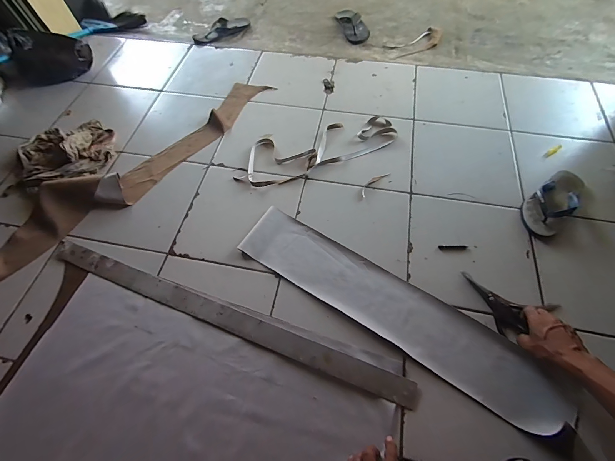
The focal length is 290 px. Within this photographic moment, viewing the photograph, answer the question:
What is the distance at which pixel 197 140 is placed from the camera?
2.984ft

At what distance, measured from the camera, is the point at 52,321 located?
660mm

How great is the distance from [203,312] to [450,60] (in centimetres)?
123.7

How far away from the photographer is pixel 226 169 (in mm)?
859

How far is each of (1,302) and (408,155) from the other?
43.98 inches

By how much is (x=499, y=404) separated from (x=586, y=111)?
3.169 feet

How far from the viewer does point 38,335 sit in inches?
25.39

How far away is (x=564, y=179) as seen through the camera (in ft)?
2.56

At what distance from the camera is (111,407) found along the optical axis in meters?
0.56

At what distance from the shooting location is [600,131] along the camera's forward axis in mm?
876

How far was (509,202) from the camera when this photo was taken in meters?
0.77

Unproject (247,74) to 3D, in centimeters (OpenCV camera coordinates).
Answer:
(-22.3, -57.7, 105.0)

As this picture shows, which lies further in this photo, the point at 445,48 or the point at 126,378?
the point at 445,48

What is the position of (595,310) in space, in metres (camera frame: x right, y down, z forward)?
(0.639, 0.177, 0.639)

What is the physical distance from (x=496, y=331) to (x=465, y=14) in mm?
1359

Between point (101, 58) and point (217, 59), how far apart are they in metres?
0.48

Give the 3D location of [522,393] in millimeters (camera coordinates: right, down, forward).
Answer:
(413, 313, 555)

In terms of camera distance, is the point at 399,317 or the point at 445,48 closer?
the point at 399,317

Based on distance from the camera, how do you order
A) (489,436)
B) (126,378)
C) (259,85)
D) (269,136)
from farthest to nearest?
(259,85) → (269,136) → (126,378) → (489,436)

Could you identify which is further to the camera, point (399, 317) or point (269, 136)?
point (269, 136)

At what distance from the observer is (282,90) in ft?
3.33

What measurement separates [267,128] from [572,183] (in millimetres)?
881

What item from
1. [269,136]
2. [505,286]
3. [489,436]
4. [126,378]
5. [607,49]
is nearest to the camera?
[489,436]
